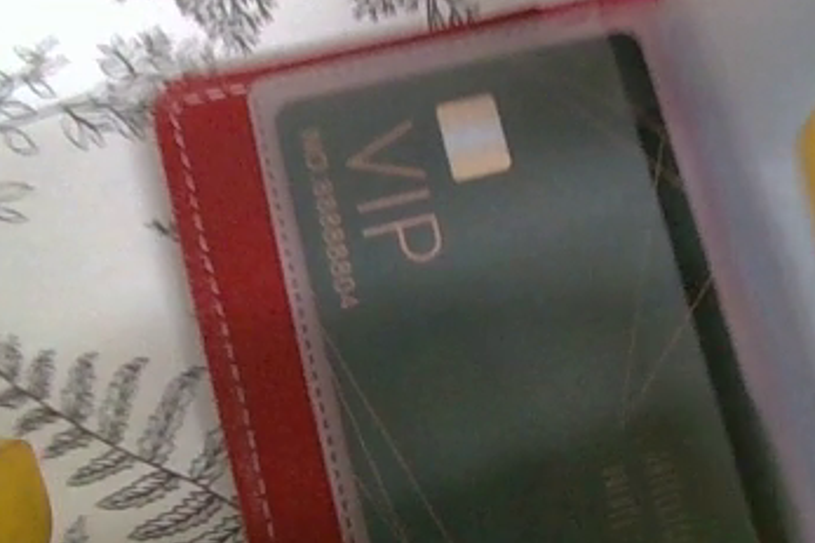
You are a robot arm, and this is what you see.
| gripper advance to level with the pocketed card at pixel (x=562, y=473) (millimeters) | 20 |
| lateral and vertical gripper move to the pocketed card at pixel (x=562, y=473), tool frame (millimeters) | 9 to the right, then 20 down |
